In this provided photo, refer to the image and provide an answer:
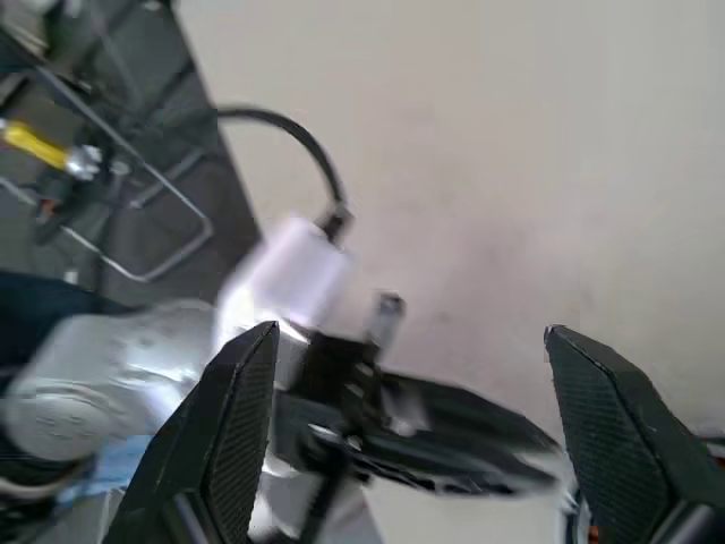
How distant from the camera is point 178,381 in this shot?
20.4cm

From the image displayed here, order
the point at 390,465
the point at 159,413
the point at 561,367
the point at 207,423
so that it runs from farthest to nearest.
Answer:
the point at 159,413
the point at 390,465
the point at 561,367
the point at 207,423

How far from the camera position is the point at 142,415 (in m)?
0.216

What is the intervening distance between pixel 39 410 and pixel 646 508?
0.250 metres

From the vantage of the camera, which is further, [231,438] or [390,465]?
[390,465]

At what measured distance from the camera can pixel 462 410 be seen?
6.04 inches

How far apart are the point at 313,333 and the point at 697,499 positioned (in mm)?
121

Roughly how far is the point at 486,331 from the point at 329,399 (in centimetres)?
12.0

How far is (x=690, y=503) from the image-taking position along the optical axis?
0.059 m

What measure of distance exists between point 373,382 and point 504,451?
1.93 inches

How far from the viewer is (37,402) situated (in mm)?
215

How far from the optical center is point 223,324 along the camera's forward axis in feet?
0.534

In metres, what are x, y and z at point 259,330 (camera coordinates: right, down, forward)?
(-0.021, 0.013, 0.098)

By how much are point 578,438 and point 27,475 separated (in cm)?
26.0

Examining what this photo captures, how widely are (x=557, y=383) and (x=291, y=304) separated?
89mm

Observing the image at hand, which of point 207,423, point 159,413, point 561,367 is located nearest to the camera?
point 207,423

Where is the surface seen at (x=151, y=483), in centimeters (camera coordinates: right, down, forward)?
(-2.8, 3.0, 6.1)

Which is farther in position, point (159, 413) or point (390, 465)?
point (159, 413)

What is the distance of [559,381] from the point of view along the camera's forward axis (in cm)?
9.5

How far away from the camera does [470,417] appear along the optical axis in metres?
0.152

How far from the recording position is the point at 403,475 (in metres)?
0.153

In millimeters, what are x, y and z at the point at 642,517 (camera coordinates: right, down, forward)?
(41, 36, 64)

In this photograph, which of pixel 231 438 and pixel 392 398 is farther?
pixel 392 398
